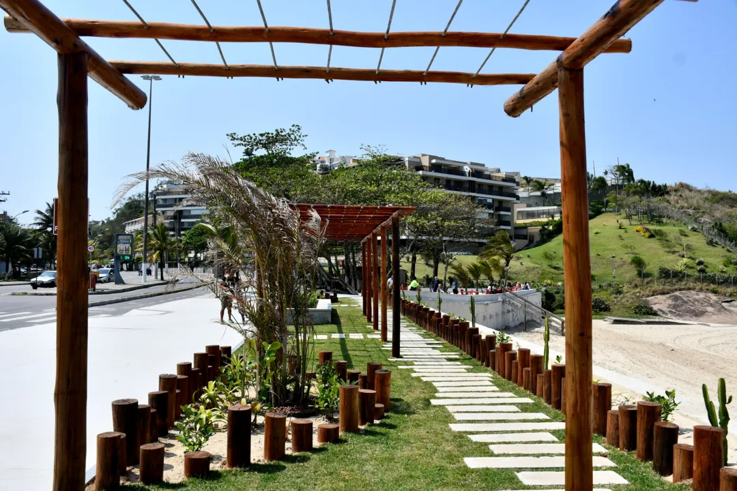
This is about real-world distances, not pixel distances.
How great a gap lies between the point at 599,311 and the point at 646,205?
35.1m

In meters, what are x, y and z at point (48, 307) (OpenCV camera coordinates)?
(-11.19, 2.16, 20.50)

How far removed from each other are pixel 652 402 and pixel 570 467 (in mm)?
1686

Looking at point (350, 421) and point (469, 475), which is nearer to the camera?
point (469, 475)

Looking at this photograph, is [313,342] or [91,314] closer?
[313,342]

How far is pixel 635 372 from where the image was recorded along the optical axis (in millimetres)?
17797

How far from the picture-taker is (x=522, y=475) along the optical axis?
4.20 meters

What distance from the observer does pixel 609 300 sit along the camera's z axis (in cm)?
4125

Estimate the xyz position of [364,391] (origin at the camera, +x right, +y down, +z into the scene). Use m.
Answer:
(-0.04, 1.41, 5.64)

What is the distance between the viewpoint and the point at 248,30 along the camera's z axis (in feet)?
12.3

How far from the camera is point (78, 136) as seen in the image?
366cm

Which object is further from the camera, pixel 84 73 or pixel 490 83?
pixel 490 83

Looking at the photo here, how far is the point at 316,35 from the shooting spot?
3.76 meters

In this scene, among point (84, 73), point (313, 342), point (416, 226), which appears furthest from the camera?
point (416, 226)

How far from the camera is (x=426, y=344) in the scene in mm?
11859

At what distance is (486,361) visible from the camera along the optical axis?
9211 mm

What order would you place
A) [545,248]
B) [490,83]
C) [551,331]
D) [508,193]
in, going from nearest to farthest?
[490,83], [551,331], [545,248], [508,193]

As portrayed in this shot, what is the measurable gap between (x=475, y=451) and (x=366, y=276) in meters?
12.3

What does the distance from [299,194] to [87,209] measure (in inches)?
1110

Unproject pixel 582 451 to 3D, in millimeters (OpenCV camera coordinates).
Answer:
(1246, 1198, 3418)

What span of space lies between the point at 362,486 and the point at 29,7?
353cm

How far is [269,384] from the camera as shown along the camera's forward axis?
5957 mm

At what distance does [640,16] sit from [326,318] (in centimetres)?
1306
